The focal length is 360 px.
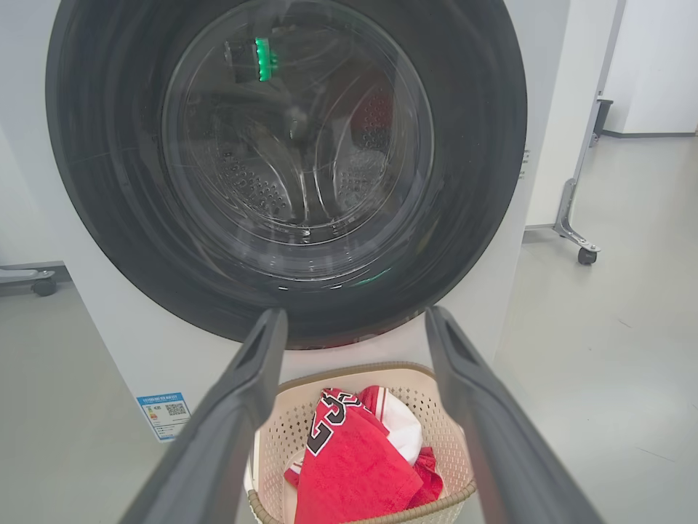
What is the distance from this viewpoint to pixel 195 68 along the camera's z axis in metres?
0.361

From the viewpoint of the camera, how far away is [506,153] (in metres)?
0.373

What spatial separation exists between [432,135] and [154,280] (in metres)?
0.359

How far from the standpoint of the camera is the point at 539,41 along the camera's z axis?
0.377m

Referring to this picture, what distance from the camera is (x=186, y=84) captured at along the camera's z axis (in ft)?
1.190

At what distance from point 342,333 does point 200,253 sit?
20.0cm

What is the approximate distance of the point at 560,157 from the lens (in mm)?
1104

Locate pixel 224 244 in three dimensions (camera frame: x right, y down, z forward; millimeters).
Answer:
(-151, -21, 432)

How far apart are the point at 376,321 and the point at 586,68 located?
1023 millimetres

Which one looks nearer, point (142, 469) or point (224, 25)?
point (224, 25)

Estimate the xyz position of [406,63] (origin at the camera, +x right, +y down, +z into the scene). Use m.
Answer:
(0.060, -0.207, 0.375)

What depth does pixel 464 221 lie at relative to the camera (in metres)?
0.414

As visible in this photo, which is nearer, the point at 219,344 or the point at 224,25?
the point at 224,25

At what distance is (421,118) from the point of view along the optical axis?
403mm

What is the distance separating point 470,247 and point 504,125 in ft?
0.441

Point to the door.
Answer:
(102, 182)

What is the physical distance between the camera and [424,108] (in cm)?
39.5
